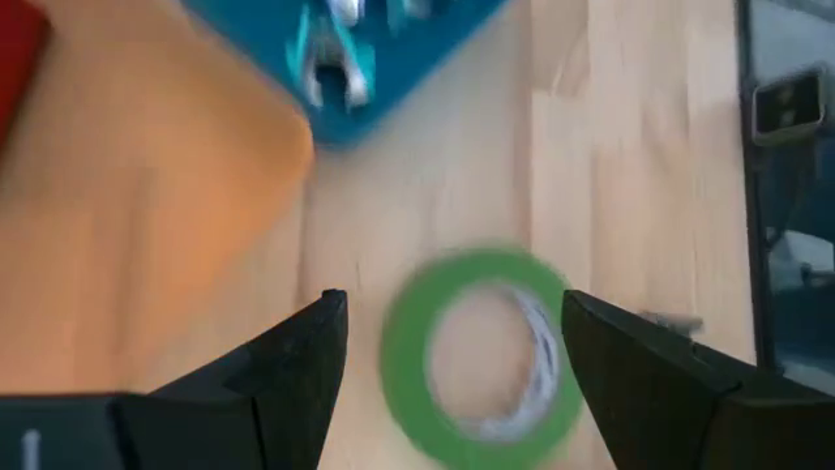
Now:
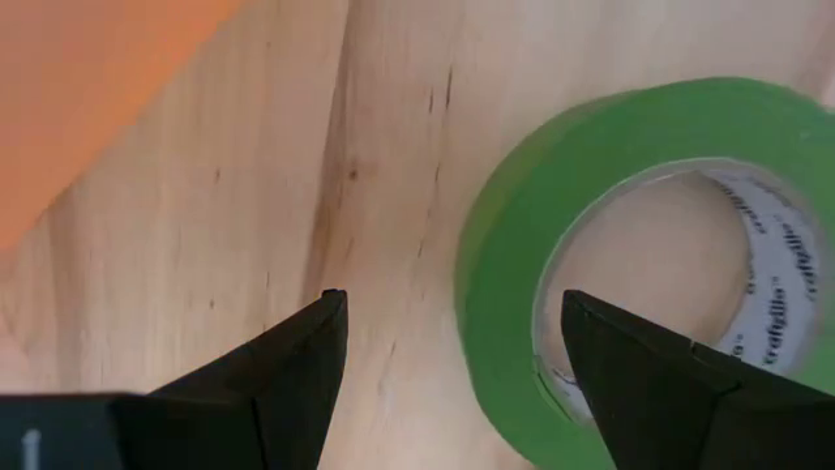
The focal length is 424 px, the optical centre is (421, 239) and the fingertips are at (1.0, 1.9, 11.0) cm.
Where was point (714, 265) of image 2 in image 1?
[509, 358]
